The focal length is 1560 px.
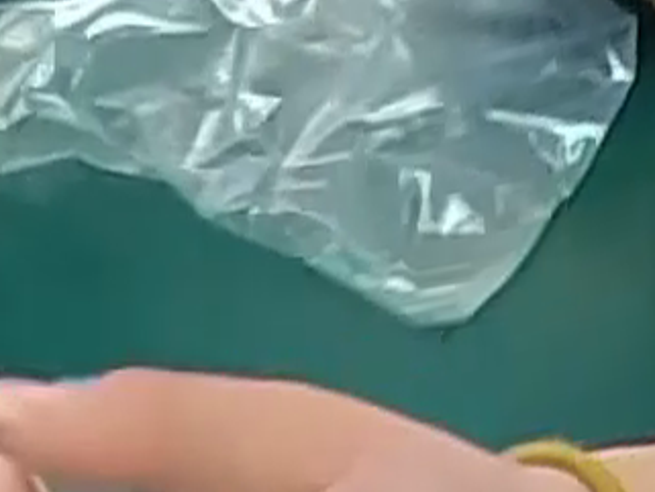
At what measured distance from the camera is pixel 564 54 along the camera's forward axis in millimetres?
635

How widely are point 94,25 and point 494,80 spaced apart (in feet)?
0.523

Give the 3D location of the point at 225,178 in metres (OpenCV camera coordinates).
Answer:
(-0.035, -0.023, 0.538)

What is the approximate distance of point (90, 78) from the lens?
591 millimetres

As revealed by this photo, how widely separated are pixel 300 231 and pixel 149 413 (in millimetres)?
297

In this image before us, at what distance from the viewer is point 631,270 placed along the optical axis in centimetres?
59.6

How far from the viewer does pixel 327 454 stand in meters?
0.240

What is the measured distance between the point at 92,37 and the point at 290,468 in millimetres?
359

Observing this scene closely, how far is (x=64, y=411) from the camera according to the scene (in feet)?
0.706

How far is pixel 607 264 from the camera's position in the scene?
0.584 meters

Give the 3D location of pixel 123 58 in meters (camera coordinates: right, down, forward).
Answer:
(-0.076, -0.069, 0.578)

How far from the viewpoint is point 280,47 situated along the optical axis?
59.4 cm

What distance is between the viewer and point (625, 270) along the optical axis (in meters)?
0.593

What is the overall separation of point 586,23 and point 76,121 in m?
0.219

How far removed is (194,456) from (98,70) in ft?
1.233

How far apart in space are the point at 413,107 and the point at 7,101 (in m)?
0.154

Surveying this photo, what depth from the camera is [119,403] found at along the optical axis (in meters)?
0.222

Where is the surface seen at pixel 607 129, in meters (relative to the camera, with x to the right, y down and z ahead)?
(0.107, -0.044, 0.598)
